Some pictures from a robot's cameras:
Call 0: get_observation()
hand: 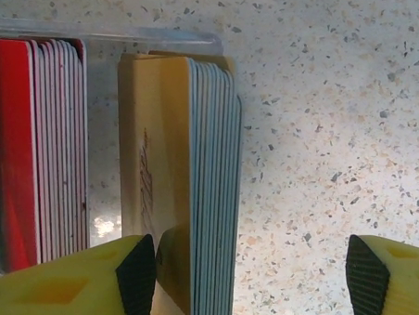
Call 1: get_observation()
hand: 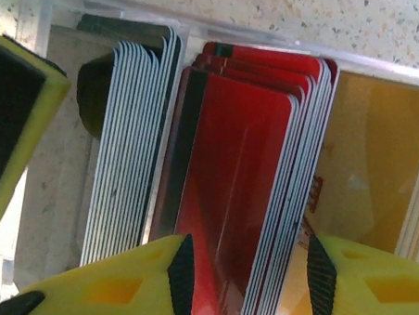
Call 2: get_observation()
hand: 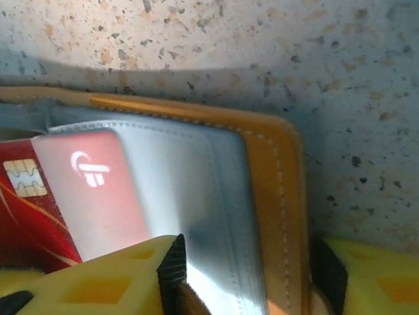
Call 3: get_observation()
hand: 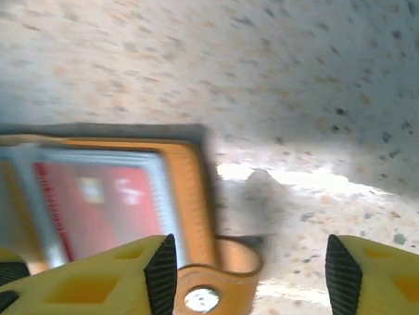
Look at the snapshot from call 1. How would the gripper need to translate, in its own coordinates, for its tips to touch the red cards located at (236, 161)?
In gripper coordinates, the offset from the fingertips to the red cards located at (236, 161) is 4 millimetres to the left, 22 millimetres up and 9 millimetres forward.
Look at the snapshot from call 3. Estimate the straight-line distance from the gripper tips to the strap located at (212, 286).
The strap located at (212, 286) sits 39 millimetres from the gripper's fingertips.
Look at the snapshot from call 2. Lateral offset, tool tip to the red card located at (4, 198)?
The side-to-side move that centers the gripper on the red card located at (4, 198) is 75 millimetres to the left.
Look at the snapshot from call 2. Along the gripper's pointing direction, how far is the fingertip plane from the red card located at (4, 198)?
Ignoring sideways offset, the red card located at (4, 198) is ahead of the fingertips along the gripper's axis by 18 millimetres.
